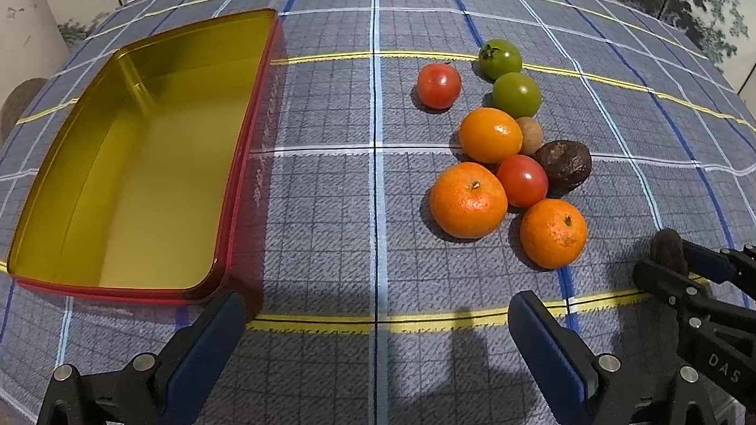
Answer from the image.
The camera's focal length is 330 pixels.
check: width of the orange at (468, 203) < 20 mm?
Nope
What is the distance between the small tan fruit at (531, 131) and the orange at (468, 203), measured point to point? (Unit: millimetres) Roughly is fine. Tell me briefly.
I get 82 mm.
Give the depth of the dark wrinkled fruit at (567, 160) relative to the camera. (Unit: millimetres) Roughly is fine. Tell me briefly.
172 mm from the camera.
